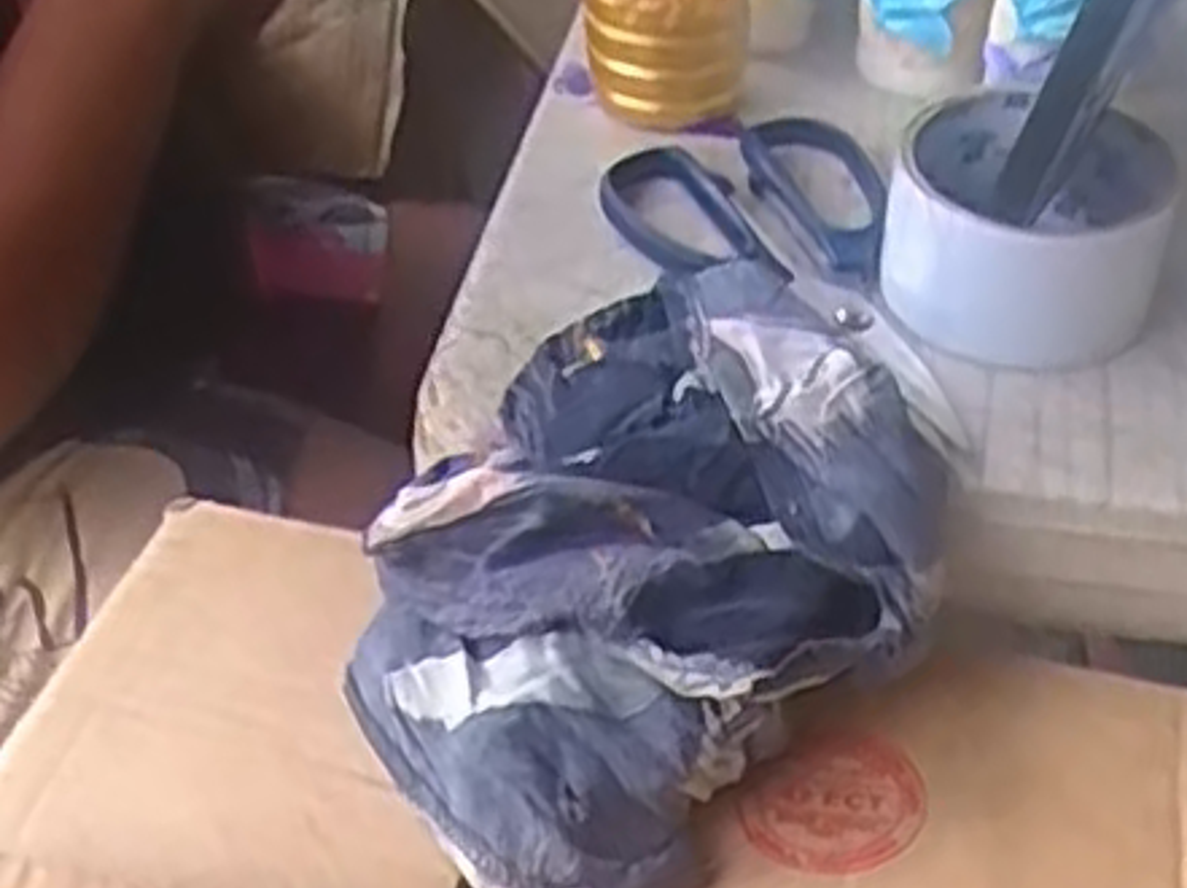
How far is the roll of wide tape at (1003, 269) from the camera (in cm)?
47.0
